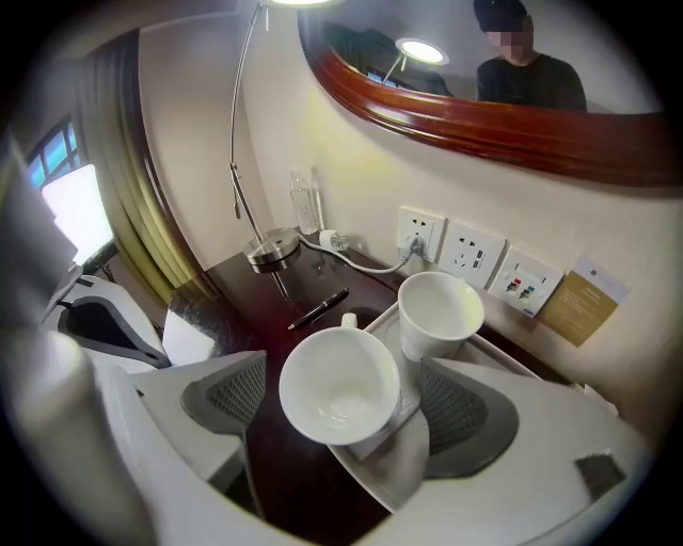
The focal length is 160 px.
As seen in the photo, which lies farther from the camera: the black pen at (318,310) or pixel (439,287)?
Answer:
The black pen at (318,310)
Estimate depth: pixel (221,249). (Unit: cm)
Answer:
Around 90.2 cm
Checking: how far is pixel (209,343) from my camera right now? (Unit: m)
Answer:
Around 0.243 m
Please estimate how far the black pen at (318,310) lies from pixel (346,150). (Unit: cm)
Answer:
Around 35.3 cm
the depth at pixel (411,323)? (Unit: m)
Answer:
Around 0.126 m
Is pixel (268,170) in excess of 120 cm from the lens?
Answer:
No
